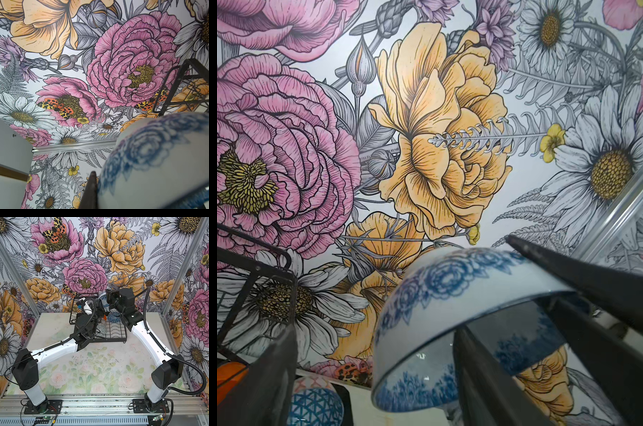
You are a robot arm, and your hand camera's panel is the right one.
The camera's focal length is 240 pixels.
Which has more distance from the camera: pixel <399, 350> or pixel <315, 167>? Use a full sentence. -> Comparing pixel <399, 350> and pixel <315, 167>, the more distant object is pixel <315, 167>.
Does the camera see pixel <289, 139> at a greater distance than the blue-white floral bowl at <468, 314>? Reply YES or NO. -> YES
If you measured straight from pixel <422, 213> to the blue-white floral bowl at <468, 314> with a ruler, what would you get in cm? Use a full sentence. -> distance from pixel <422, 213> to the blue-white floral bowl at <468, 314> is roughly 39.2 cm
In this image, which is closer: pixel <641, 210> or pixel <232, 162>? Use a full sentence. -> Between pixel <641, 210> and pixel <232, 162>, the lens is nearest to pixel <232, 162>.
